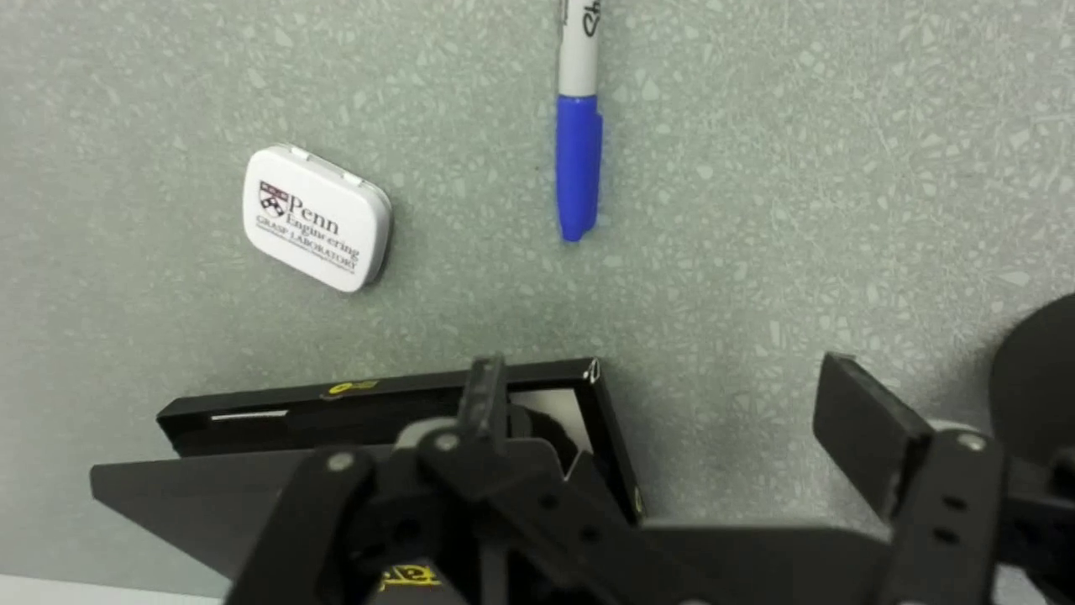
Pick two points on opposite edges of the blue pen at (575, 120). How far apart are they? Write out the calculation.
True size ≈ 1.5 cm
Endpoints: (556, 120), (602, 121)
Size in the image = √((602 − 556)² + (121 − 120)²) = 46 px
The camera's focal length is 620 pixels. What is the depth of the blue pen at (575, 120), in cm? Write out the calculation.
Depth = focal length × true size ÷ size in the image = 620 × 1.5 ÷ 46 = 20.2 cm
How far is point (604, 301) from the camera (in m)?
0.245
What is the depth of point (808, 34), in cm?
17.8
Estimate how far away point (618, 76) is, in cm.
19.9
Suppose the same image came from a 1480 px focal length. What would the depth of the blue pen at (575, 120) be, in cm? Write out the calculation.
Depth = focal length × true size ÷ size in the image = 1480 × 1.5 ÷ 46 = 48.3 cm
